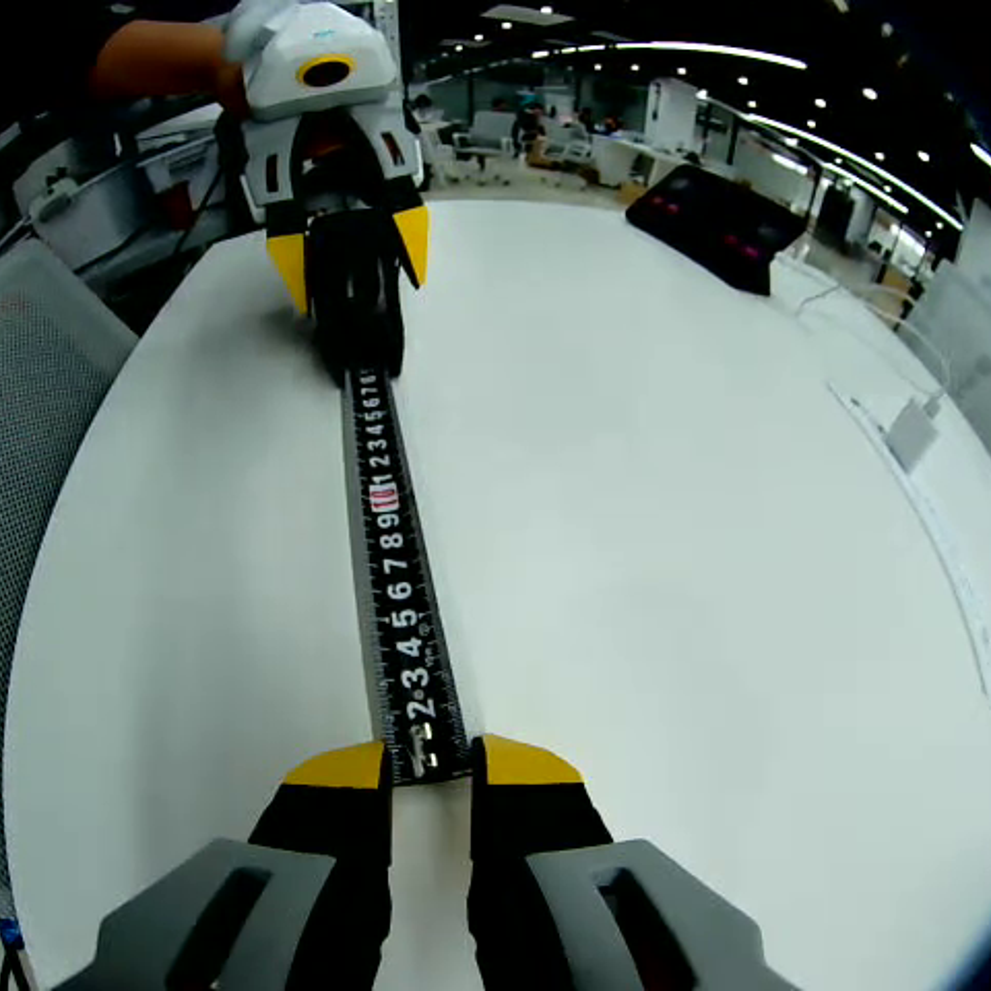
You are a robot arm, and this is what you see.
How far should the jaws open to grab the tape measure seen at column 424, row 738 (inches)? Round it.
Approximately 1 inch.

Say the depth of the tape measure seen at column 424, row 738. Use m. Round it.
Approximately 0.12 metres.

